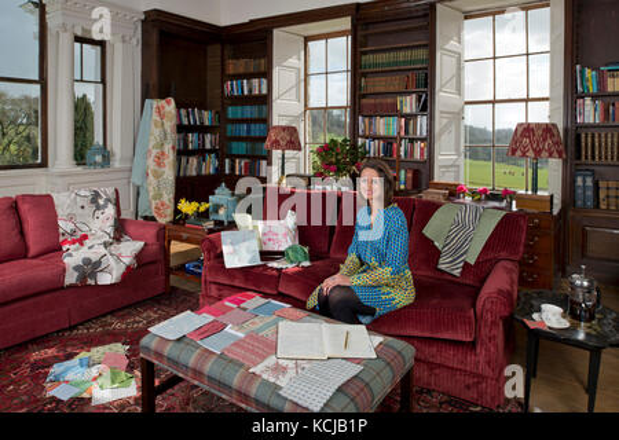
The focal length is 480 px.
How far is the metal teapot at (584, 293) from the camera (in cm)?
230.9
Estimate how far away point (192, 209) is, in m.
4.418
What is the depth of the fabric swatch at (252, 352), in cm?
202.3
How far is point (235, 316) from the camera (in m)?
2.381
